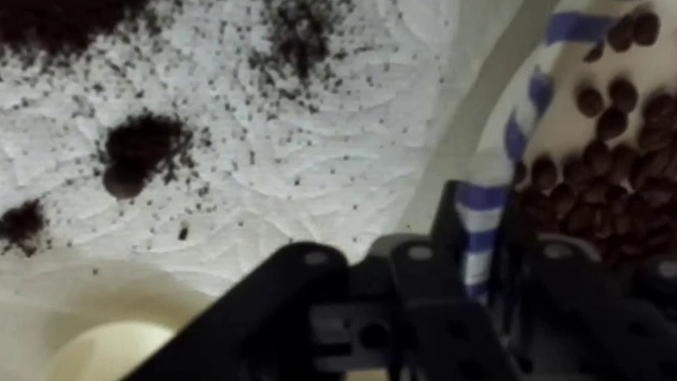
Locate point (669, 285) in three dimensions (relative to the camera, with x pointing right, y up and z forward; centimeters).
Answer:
(5.6, -1.6, 11.7)

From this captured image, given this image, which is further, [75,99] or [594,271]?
[75,99]

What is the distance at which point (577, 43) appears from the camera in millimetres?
136

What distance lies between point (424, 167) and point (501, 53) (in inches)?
1.43

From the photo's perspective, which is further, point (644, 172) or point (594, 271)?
point (644, 172)

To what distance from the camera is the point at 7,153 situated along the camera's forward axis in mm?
154

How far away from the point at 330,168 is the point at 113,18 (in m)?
0.065

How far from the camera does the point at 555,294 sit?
113 mm

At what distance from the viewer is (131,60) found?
0.500 ft

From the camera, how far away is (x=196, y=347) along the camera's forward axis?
0.100 meters

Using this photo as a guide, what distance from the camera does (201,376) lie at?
0.094 meters

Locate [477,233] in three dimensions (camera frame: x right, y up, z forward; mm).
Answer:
(28, -9, 141)

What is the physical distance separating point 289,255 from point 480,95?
0.269 ft

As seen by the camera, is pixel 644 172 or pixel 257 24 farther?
pixel 644 172

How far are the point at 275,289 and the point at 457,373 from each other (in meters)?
0.038

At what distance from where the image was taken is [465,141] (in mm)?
188

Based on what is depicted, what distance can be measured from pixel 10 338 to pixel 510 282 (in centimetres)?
12.3

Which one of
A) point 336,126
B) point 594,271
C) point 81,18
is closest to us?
point 594,271

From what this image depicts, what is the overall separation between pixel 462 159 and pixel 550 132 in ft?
0.088

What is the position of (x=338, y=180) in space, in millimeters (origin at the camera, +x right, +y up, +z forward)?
(0, 3, 182)

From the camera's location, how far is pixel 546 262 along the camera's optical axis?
12.5 cm

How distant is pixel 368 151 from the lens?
180 mm

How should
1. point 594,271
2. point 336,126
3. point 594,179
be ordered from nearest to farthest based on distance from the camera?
point 594,271 → point 336,126 → point 594,179
